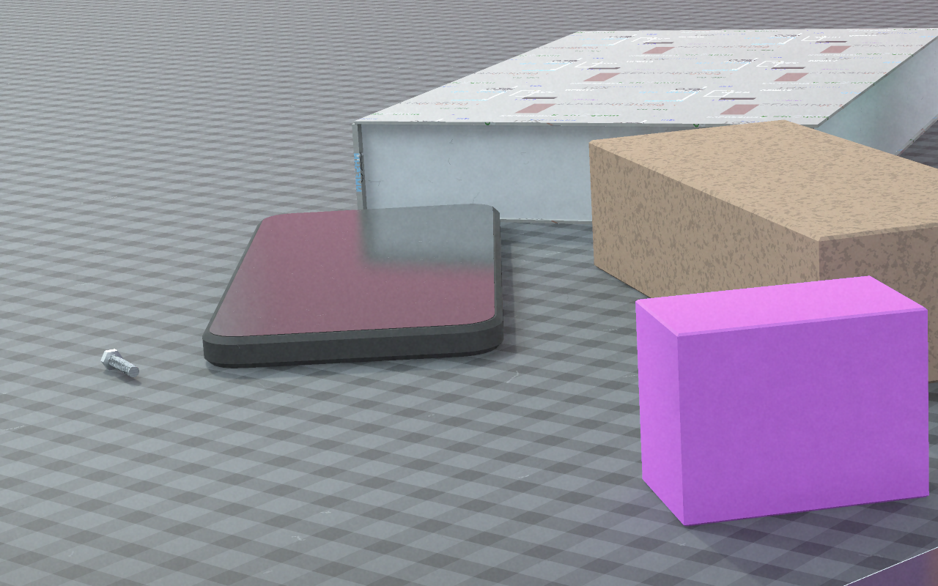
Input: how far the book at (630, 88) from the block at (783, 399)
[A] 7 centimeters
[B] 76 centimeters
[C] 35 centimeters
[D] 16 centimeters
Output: [C] 35 centimeters
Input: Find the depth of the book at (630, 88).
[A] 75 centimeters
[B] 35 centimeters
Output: [A] 75 centimeters
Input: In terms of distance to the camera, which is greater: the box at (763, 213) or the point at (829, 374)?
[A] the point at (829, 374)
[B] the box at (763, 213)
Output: [B] the box at (763, 213)
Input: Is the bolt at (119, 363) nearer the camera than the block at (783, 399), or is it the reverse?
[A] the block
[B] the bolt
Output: [A] the block
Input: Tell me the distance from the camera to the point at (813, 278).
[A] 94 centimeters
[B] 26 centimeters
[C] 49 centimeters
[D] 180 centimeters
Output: [C] 49 centimeters
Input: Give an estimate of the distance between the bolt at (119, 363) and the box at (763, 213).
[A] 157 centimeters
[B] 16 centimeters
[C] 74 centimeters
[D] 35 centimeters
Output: [B] 16 centimeters
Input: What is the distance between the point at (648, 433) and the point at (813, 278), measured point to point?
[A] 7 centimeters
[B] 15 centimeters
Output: [A] 7 centimeters
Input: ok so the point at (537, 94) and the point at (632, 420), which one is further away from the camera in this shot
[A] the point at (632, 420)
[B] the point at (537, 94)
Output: [B] the point at (537, 94)
